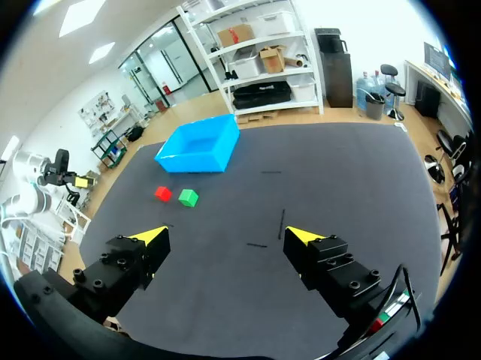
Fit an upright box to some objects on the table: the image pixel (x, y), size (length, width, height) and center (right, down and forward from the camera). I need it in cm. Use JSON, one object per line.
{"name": "green cube", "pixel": [188, 197], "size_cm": [3.8, 3.1, 2.9], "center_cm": [-11.7, 4.7, 35.9]}

